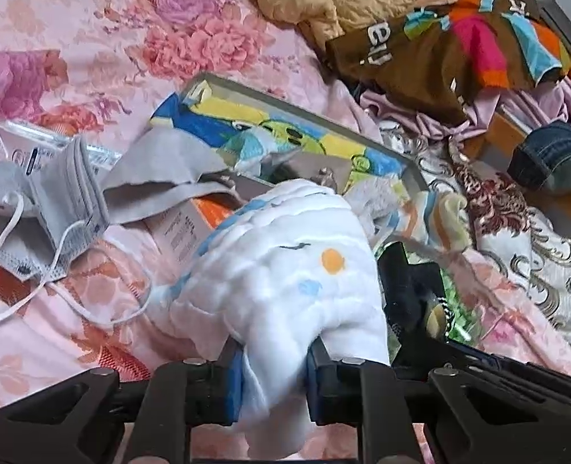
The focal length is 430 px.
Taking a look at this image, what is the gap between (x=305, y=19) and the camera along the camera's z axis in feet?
2.615

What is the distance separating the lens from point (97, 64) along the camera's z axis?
16.98 inches

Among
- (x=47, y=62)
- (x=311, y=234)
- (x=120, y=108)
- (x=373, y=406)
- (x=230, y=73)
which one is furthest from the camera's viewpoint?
(x=230, y=73)

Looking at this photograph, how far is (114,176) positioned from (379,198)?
0.284m

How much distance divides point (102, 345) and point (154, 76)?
467mm

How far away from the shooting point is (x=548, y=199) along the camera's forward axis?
0.600m

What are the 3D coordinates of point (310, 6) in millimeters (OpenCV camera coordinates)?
(52, -447, 764)

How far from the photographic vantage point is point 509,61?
2.283ft

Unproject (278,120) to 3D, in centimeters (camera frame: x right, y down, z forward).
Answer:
(-0.9, -15.9, 59.6)

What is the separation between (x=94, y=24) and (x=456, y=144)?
2.066 feet

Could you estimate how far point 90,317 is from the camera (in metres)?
0.196

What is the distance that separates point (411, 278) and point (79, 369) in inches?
7.28

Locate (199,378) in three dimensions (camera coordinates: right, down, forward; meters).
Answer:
(-0.021, 0.036, 0.101)

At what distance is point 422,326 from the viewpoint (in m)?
0.225

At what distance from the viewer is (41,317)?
18.8cm

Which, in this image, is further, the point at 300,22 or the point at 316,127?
the point at 300,22

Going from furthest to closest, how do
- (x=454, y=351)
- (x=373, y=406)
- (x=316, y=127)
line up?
1. (x=316, y=127)
2. (x=454, y=351)
3. (x=373, y=406)

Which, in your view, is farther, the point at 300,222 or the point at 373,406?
the point at 300,222

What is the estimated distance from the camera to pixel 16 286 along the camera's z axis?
0.186m

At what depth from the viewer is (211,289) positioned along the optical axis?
14.3 centimetres

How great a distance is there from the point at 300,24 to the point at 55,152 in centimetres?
71.7

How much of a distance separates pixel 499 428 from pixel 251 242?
0.105 meters

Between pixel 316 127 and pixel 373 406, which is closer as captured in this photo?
pixel 373 406
